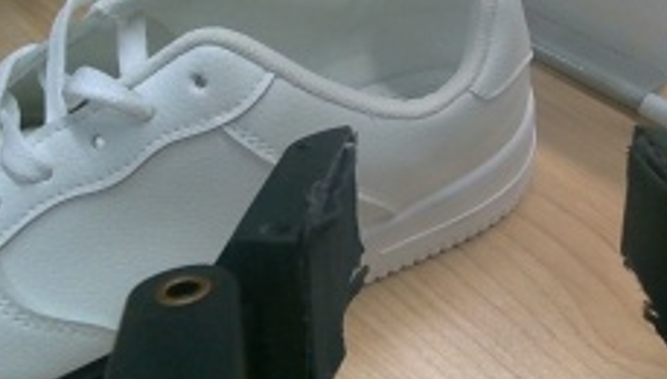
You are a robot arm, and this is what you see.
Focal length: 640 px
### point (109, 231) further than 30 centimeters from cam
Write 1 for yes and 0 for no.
0

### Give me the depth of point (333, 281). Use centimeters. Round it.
Depth: 8 centimeters.

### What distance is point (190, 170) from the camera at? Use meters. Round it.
Close to 0.17 meters.

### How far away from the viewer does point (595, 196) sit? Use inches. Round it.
10 inches.

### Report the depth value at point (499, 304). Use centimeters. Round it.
I'd estimate 22 centimeters.

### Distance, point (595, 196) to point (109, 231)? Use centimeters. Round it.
Around 17 centimeters.

